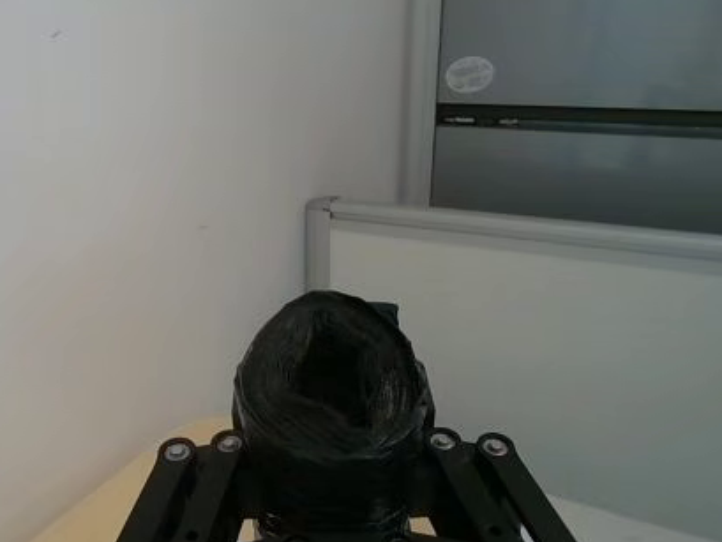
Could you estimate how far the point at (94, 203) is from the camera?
20.4 inches

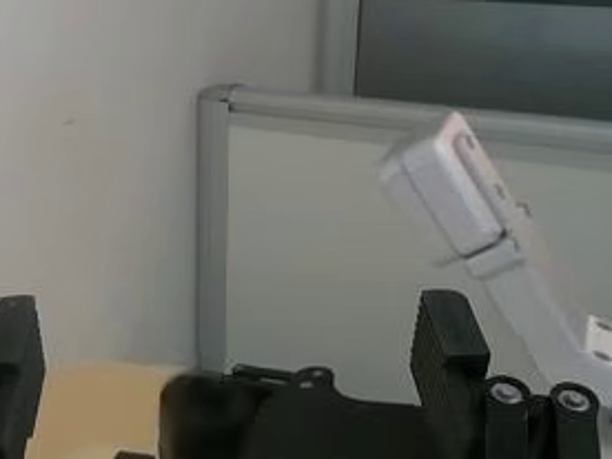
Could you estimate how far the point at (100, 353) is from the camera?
30.0 inches

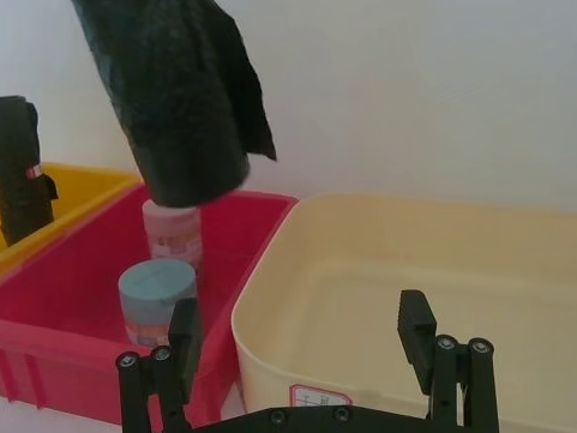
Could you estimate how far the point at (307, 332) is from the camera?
15.3 inches

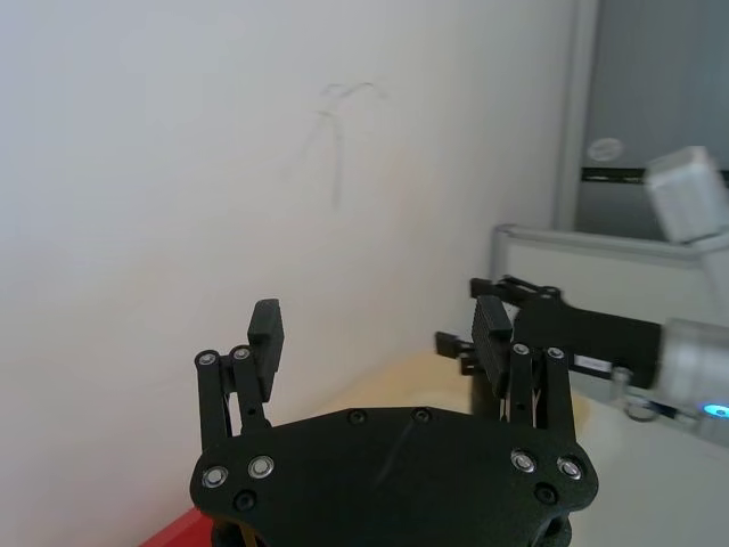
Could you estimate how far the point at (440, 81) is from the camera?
25.6 inches

